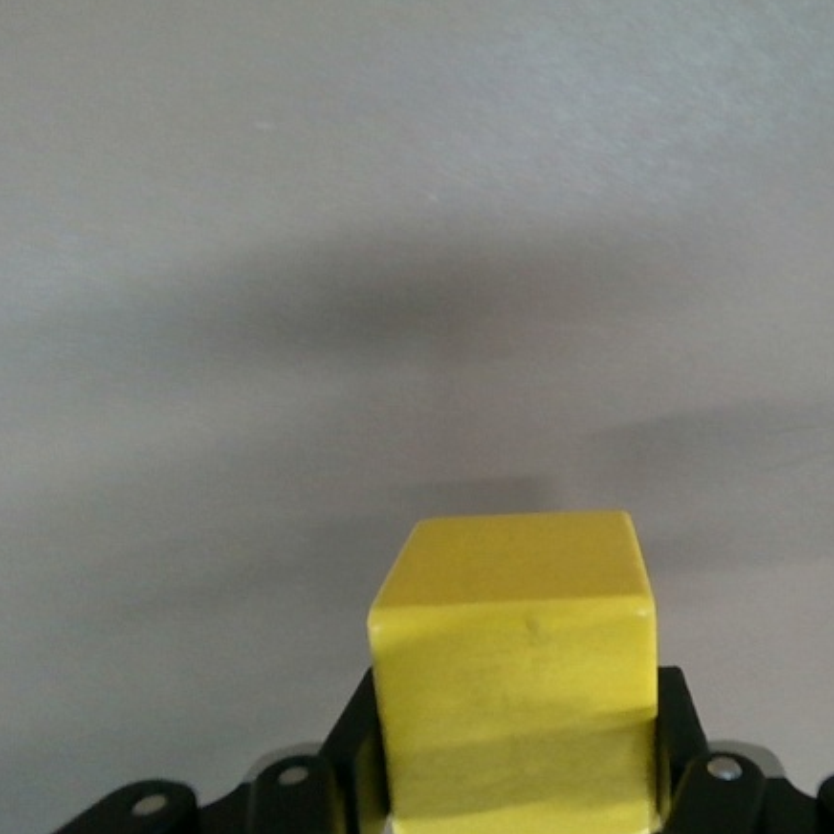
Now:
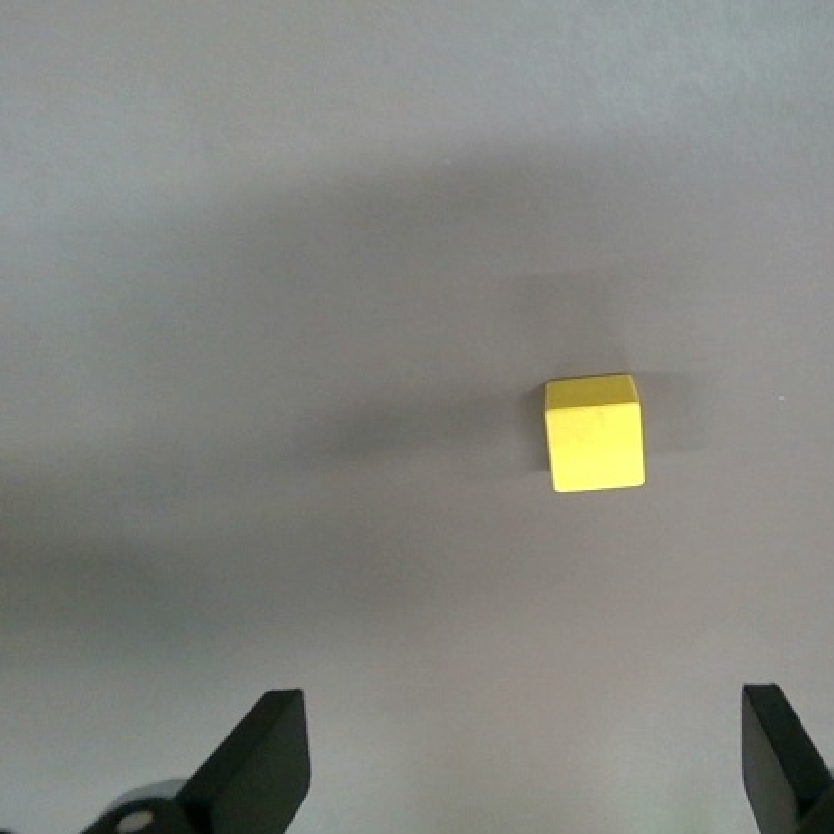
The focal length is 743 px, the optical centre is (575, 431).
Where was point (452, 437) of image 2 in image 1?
[323, 648]
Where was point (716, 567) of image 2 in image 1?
hidden
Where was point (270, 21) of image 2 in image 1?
out of view
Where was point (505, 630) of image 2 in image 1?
out of view
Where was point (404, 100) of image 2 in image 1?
[141, 9]
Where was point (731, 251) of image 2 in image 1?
[817, 261]
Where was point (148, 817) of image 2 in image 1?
on the gripper
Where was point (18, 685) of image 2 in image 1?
out of view
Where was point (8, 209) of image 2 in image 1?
out of view
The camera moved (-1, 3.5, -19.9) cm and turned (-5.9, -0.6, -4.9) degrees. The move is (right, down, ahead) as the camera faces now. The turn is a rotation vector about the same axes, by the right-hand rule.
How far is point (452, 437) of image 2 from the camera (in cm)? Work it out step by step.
In image 1: (323, 648)
Lens distortion: small
Corrected for the turn = (323, 648) rotated by (5.9, 0.6, 4.9) degrees = (323, 545)
Disparity in x = 323 - 452 = -129 px
Pixels from centre = 323 - 575 = -252 px
Depth = (focal length · move right - pixels from centre · move ahead) / disparity = (743 · (-1) - (-252) · (-19.9)) / (-129) = (-743 - 5014.8) / (-129) = -5757.8 / (-129) = 44.6 cm
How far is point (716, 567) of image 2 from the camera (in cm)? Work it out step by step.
In image 1: hidden, so can't triangulate
Depth ≈ 48.1 cm
